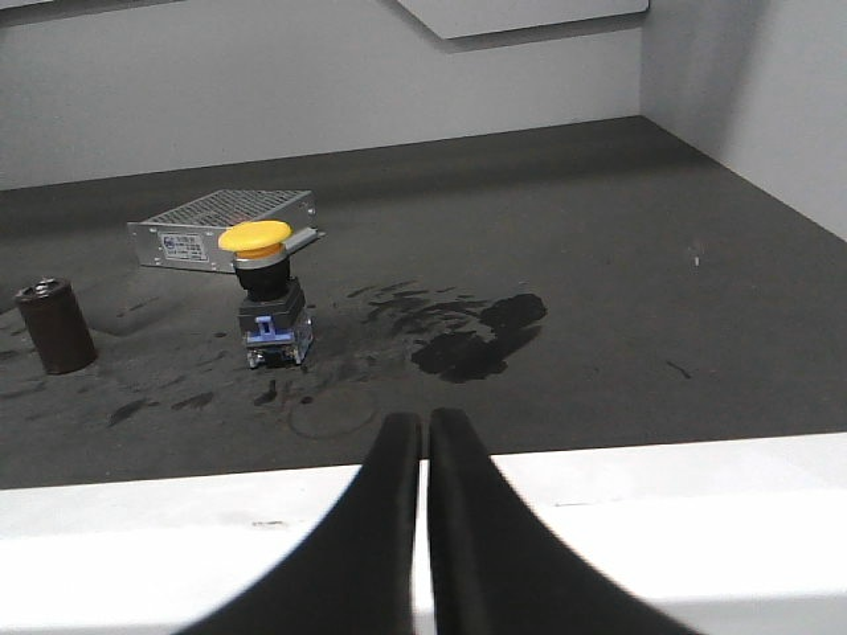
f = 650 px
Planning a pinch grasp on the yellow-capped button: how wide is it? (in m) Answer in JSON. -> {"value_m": 0.034}
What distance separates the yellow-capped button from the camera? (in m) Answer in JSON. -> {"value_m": 0.341}
